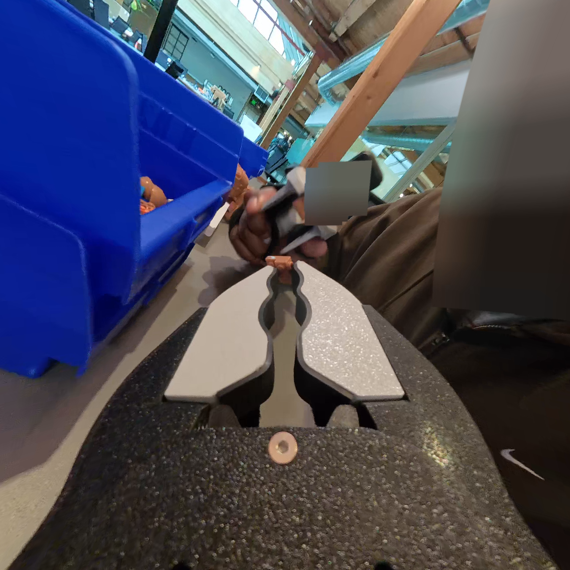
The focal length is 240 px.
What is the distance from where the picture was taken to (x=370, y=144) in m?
4.868

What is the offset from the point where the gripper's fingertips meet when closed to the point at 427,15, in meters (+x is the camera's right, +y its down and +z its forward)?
(0.763, -1.434, 1.137)

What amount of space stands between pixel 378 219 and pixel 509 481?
35.1 centimetres

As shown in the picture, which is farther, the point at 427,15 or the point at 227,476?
the point at 427,15

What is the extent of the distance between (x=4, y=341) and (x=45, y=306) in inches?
1.51

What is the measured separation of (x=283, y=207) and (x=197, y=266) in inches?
4.96

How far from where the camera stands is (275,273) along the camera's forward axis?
11.8cm

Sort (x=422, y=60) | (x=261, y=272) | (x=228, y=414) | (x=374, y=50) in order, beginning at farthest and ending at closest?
1. (x=422, y=60)
2. (x=374, y=50)
3. (x=261, y=272)
4. (x=228, y=414)

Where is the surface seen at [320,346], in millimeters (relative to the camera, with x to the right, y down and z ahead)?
(12, 20, 78)

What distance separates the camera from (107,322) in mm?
114

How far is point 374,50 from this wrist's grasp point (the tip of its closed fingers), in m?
4.422

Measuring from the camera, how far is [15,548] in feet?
0.281

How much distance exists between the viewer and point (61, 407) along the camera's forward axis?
0.121m

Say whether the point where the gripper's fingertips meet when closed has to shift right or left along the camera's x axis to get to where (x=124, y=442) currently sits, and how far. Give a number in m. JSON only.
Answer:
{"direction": "left", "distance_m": 0.036}

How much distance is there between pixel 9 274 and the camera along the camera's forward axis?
8.3cm

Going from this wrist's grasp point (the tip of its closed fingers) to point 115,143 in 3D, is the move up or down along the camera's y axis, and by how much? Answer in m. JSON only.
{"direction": "up", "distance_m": 0.028}

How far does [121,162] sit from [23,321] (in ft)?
0.274

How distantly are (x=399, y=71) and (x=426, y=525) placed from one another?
1980 millimetres

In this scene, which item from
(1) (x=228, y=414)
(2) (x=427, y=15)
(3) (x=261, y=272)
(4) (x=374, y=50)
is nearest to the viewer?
(1) (x=228, y=414)

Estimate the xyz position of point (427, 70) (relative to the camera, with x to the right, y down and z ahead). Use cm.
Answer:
(216.2, -324.4, 361.7)

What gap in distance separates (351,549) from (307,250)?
23.6cm

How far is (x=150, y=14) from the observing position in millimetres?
4716

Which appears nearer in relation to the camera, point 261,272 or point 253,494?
point 253,494

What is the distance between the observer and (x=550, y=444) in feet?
0.566

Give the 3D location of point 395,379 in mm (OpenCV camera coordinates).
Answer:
(31, 27, 68)

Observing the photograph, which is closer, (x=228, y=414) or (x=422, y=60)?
(x=228, y=414)

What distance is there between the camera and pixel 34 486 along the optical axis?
98 millimetres
